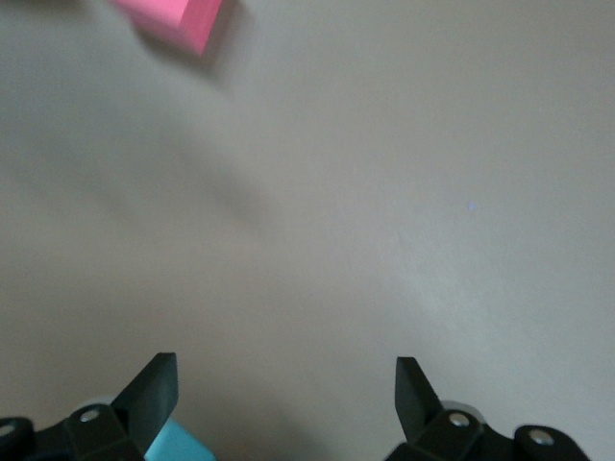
The camera sees the point at 159,332 at a depth of 13 inches.
Measured from the camera, the point at 29,278 is 12 inches away.
The image puts the point at 263,164 at a depth of 12 inches.
The camera is separated from the point at 263,94 by 12 inches.
Between the point at 522,383 and the point at 314,23, the one that lies farther from the camera is the point at 522,383.
The point at 479,351 is at a depth of 14 inches.
